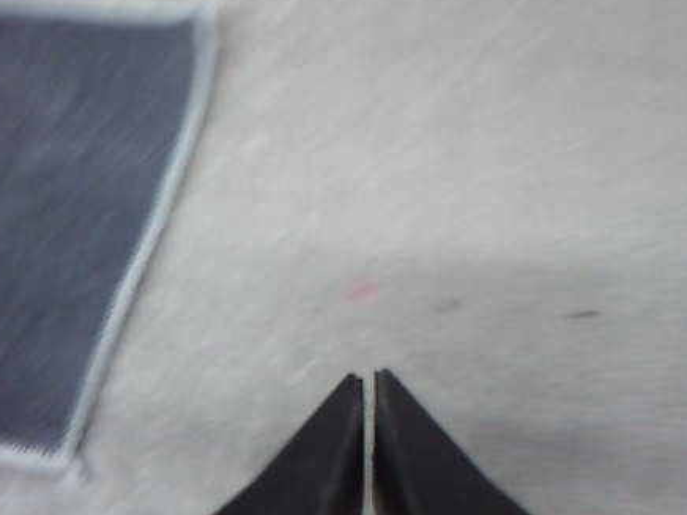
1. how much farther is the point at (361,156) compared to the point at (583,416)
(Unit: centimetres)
Approximately 7.1 cm
